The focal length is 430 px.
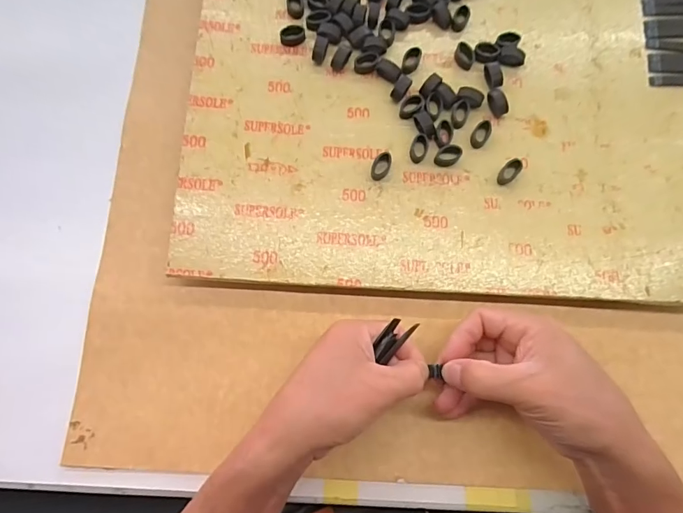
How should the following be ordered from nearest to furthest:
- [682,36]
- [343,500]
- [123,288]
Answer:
[343,500] < [123,288] < [682,36]

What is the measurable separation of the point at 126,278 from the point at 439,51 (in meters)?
0.32

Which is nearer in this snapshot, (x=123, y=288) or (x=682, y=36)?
(x=123, y=288)

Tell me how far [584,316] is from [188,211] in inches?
12.74

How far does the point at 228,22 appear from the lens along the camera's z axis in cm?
37.3

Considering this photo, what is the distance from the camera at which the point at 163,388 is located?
32.7 centimetres

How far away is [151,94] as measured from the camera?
0.38 meters

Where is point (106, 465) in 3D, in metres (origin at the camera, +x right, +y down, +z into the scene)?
(-0.172, 0.153, 0.315)

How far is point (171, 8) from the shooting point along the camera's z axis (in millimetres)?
398

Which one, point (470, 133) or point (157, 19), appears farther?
point (157, 19)

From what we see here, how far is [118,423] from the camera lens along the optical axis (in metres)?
0.32

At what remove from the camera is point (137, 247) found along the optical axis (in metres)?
0.35

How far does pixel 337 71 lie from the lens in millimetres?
363

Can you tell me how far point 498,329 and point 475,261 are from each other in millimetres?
60

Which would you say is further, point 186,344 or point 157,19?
point 157,19

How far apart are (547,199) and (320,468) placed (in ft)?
0.89

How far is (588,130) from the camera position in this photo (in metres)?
0.36

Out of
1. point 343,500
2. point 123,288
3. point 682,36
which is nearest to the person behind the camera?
point 343,500

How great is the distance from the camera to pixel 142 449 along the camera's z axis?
1.042 feet

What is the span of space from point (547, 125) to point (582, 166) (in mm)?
45

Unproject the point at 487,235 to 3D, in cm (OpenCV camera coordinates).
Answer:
(11.5, -1.7, 33.9)

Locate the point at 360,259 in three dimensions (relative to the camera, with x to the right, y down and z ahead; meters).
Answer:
(0.014, 0.002, 0.334)

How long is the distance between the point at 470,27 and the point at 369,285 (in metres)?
0.25
